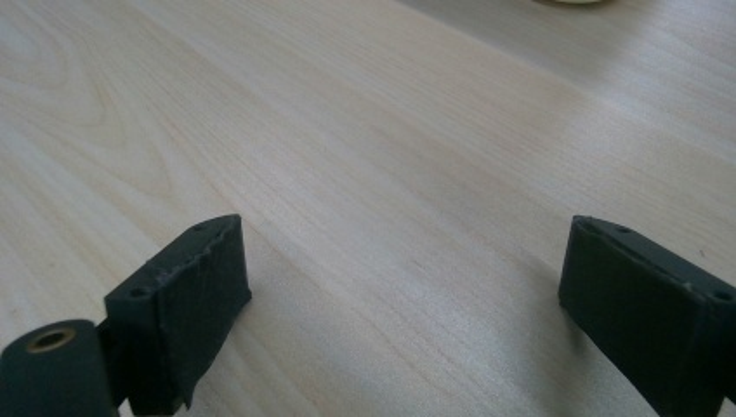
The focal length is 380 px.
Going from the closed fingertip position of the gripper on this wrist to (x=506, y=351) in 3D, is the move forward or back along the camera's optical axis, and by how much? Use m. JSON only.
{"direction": "back", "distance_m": 0.019}

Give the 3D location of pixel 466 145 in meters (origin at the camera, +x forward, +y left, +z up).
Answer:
(0.129, -0.034, 0.021)

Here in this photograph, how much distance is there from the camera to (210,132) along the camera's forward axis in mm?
133

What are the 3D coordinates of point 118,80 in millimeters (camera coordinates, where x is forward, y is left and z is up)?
(147, 98, 50)

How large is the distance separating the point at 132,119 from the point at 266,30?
0.218 ft

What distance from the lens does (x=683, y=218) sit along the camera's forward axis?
4.43 inches

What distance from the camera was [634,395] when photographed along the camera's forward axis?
0.287 ft

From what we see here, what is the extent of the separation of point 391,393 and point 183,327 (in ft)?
0.166

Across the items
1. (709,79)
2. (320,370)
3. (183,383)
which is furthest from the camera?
(709,79)

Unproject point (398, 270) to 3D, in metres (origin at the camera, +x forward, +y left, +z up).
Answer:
(0.105, -0.009, -0.017)

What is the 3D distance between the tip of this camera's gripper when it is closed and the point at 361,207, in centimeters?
1.3

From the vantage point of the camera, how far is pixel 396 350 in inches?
3.70

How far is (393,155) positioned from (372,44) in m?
0.060

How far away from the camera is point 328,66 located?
0.150m

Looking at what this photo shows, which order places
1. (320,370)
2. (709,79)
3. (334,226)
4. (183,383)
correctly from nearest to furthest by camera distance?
1. (183,383)
2. (320,370)
3. (334,226)
4. (709,79)

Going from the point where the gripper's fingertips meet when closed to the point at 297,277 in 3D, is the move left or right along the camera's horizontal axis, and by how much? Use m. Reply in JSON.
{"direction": "left", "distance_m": 0.028}

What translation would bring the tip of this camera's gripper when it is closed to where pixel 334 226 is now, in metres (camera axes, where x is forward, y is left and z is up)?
(0.000, 0.019, 0.001)

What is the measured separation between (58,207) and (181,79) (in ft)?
0.208

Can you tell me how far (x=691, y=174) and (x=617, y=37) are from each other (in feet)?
0.235

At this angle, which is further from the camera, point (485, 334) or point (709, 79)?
point (709, 79)

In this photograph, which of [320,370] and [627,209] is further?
[627,209]

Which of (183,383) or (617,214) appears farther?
(617,214)

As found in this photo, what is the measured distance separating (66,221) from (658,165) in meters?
0.189

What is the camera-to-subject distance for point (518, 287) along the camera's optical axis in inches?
4.02

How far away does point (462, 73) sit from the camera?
5.79 inches

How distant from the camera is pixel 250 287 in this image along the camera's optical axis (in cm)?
10.2

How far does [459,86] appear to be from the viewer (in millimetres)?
144
